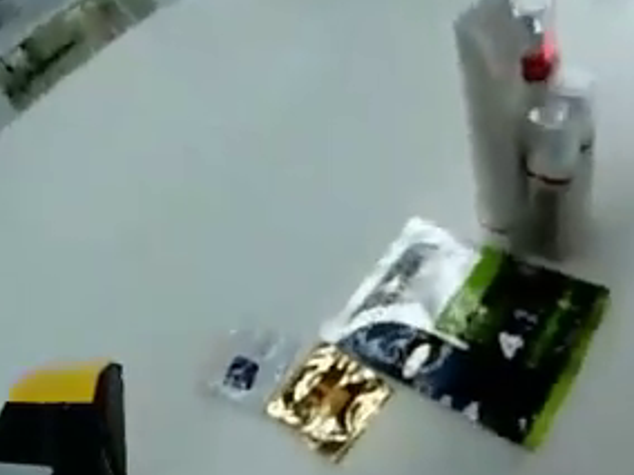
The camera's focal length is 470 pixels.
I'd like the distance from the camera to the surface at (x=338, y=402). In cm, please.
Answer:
roughly 29.3 centimetres
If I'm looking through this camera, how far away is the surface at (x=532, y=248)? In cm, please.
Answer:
roughly 30.2 centimetres
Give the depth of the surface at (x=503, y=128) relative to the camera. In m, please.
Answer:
roughly 0.230 metres
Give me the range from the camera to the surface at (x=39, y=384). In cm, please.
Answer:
roughly 9.2 centimetres
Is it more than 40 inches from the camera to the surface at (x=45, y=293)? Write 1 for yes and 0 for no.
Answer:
0
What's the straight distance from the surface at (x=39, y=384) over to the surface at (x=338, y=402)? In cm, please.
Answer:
roughly 22.6 centimetres
